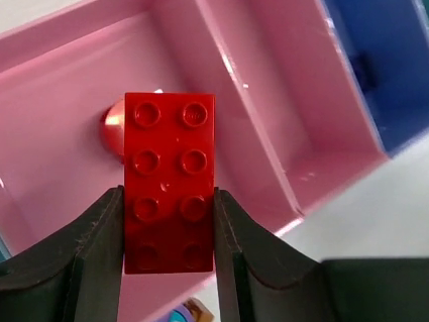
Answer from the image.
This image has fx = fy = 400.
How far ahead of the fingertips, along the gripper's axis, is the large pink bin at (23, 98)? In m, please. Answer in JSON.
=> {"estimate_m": 0.108}
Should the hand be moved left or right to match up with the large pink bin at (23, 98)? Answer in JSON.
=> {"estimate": "left"}
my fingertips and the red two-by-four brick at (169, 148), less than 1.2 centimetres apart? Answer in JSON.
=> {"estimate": false}
